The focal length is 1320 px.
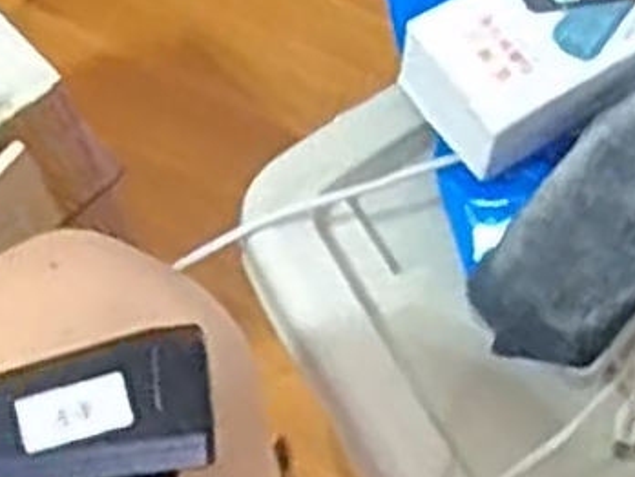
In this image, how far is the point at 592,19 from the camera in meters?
0.55

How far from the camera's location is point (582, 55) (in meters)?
0.54

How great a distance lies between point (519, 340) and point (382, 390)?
3.15 inches

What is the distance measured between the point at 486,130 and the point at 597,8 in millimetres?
80

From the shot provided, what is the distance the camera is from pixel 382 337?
556 millimetres

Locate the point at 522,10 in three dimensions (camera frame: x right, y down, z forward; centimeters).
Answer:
(8.6, -9.6, 54.7)

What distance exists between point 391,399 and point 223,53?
552 millimetres

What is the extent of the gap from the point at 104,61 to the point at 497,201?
53.7cm

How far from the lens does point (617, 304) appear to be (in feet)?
1.59

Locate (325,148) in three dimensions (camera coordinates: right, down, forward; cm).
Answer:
(0.4, -4.0, 59.4)

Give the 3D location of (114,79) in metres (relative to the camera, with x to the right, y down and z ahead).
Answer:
(-0.153, -0.121, 1.032)

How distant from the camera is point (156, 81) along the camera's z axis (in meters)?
1.04

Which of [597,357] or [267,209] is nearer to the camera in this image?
[597,357]

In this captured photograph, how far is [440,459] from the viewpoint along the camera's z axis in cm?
52.3

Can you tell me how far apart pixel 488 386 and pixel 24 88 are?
0.987 feet

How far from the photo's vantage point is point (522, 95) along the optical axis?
0.53 m

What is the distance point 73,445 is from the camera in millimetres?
307

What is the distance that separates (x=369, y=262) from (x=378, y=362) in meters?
0.05

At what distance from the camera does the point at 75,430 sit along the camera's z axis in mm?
307
